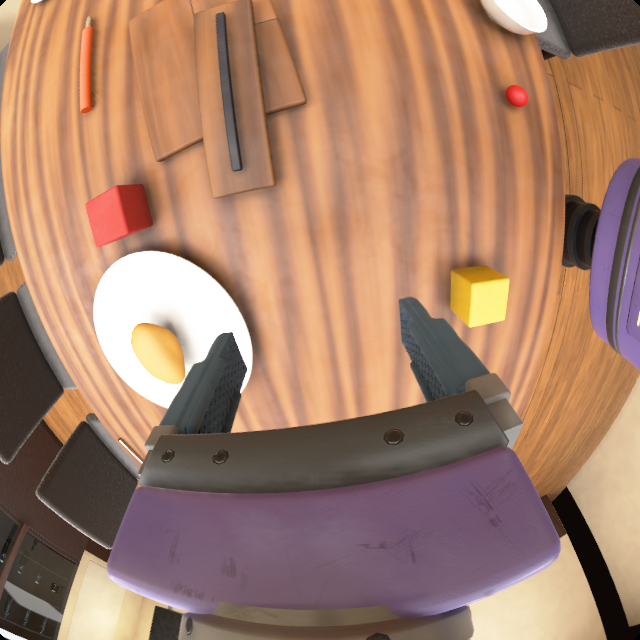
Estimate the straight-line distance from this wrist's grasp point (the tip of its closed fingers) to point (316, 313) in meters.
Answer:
0.143

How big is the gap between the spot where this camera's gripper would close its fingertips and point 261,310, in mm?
154

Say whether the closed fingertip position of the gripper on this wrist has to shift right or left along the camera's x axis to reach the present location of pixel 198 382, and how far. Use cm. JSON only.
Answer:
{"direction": "left", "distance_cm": 5.2}

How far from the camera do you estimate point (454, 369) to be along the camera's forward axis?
0.085 metres

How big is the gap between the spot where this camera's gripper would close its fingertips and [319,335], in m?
0.154

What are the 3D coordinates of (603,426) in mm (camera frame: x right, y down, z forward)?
(3689, 1386, 1907)

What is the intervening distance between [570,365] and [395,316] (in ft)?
6.665

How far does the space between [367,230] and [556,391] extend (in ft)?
7.200

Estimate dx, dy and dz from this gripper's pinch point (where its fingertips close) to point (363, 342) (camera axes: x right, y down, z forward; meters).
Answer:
(0.052, 0.017, 0.160)

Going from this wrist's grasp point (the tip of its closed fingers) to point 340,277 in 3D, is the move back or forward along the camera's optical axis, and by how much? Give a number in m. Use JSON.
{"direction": "forward", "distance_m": 0.124}

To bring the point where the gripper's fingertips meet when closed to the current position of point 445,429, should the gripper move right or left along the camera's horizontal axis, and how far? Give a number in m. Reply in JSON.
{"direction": "right", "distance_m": 0.030}

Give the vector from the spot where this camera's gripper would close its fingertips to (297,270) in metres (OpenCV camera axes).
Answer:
(-0.022, -0.060, 0.120)

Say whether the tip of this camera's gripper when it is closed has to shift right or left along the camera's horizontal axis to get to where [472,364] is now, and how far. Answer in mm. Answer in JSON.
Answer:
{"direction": "right", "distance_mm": 54}

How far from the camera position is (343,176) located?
231 millimetres

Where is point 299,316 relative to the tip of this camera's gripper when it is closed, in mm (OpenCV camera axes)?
(-21, -13, 143)

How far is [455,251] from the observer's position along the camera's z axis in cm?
26.5

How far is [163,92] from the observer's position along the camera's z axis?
169 mm

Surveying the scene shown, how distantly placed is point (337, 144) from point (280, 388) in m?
0.291

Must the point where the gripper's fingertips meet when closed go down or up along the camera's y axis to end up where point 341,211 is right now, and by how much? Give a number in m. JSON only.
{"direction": "up", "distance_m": 0.115}

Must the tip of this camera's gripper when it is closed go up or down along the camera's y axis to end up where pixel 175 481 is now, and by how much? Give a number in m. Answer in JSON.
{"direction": "down", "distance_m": 0.031}
